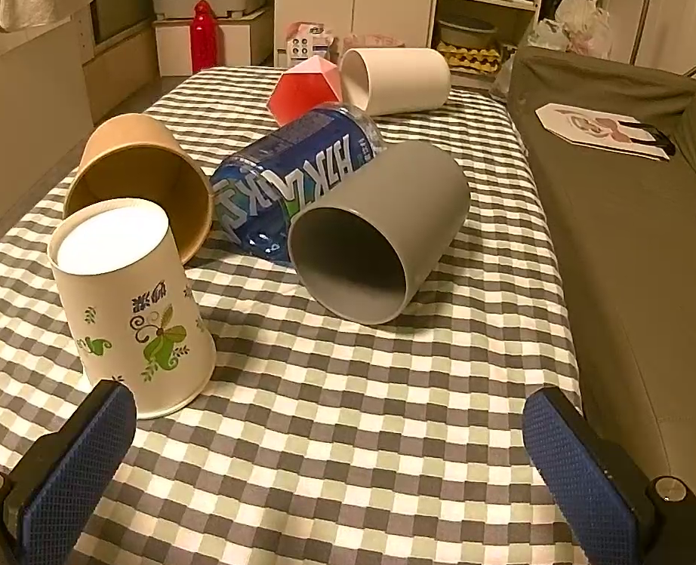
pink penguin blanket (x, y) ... not in this picture
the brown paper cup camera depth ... 12.1 in
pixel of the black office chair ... no black office chair in view
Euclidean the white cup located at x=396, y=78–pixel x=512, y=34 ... 76.9 in
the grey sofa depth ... 24.5 in
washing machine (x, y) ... washing machine not found
